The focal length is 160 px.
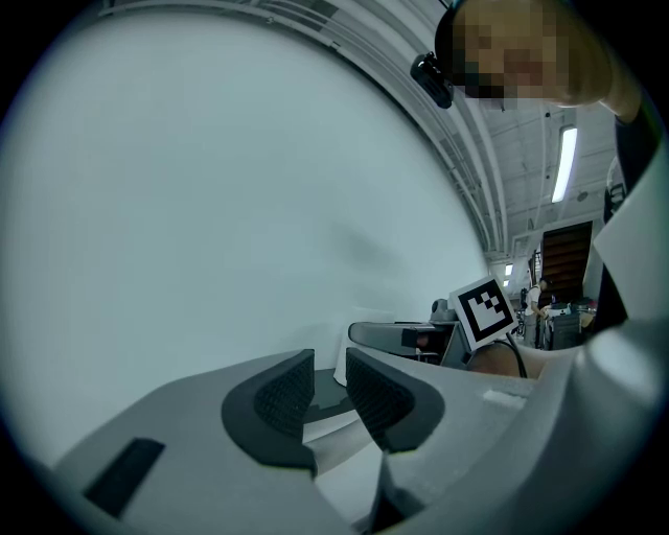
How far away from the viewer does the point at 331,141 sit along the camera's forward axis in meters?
0.339

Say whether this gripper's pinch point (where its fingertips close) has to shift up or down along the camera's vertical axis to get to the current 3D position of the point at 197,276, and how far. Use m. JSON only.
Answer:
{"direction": "up", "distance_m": 0.042}

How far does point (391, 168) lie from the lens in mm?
507

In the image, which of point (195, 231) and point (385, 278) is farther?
point (385, 278)

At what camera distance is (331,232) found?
0.948 ft

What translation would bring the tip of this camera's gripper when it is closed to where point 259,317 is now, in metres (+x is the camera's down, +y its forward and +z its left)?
(0.013, 0.084, 0.108)

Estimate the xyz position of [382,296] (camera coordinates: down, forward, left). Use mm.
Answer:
(66, 346, -108)

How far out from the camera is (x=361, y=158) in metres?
0.401

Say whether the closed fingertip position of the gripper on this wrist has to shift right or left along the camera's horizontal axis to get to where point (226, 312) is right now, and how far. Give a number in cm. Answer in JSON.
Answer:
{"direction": "left", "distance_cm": 14.3}

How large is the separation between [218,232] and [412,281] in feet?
1.556

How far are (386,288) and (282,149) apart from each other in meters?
0.369

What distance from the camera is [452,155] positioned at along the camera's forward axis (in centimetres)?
114.2

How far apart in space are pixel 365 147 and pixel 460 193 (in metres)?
1.953

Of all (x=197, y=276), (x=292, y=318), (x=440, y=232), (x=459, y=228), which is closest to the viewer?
(x=197, y=276)

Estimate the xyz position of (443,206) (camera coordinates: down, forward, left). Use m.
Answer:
(-0.406, 0.887, -0.725)

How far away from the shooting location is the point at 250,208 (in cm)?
20.7

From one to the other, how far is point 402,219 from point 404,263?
152mm

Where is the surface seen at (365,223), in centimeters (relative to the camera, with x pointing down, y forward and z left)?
(-10.3, 35.3, -7.1)

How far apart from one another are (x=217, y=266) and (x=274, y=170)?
7.23 inches

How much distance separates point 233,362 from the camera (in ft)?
0.534

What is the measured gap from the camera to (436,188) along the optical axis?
0.867 m

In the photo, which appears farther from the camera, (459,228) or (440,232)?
(459,228)

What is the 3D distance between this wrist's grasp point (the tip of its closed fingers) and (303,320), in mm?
135

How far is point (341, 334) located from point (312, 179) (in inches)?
11.71

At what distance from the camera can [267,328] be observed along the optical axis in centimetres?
19.7

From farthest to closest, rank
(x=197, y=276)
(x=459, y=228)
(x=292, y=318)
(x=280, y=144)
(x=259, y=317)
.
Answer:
(x=459, y=228), (x=280, y=144), (x=292, y=318), (x=259, y=317), (x=197, y=276)

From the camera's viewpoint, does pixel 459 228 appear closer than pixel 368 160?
No
